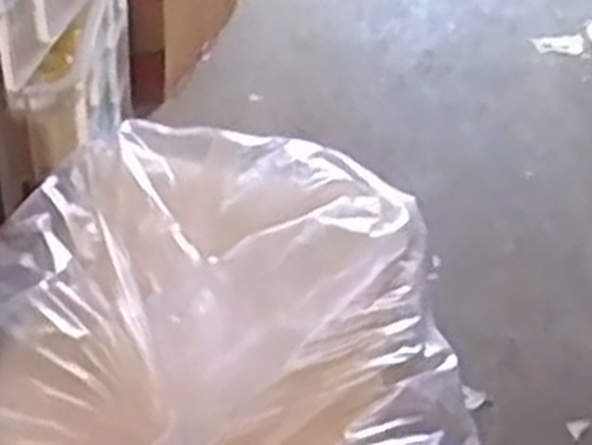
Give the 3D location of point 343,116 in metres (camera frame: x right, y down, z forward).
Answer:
(0.075, -0.165, 1.666)

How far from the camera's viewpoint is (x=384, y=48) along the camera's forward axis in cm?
186.7

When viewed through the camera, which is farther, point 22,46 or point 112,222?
point 22,46

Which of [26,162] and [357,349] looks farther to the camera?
[26,162]

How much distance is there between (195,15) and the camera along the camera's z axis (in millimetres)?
1735

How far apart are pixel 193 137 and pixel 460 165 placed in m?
0.70

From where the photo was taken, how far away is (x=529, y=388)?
128.2 cm

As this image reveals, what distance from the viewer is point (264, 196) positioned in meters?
0.94

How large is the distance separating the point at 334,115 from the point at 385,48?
0.852 feet

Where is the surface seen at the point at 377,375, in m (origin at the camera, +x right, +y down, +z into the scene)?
(0.065, 0.121, 0.876)

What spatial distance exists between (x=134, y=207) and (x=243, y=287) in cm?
17.1

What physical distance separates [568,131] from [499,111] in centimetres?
13.7

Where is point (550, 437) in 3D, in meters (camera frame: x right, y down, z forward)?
(0.283, 0.238, 1.241)

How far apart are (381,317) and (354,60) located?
948 mm

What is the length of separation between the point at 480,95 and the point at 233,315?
1.06m

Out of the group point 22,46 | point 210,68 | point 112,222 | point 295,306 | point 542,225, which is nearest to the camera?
point 295,306

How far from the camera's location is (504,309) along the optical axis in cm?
137.1

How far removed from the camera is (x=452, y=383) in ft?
3.06

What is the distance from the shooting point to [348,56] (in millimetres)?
1805

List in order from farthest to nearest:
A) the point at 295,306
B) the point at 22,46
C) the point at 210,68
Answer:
the point at 210,68 > the point at 22,46 > the point at 295,306

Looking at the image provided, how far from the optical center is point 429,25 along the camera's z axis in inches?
74.27

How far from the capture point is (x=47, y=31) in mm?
1177

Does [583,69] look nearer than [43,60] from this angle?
No
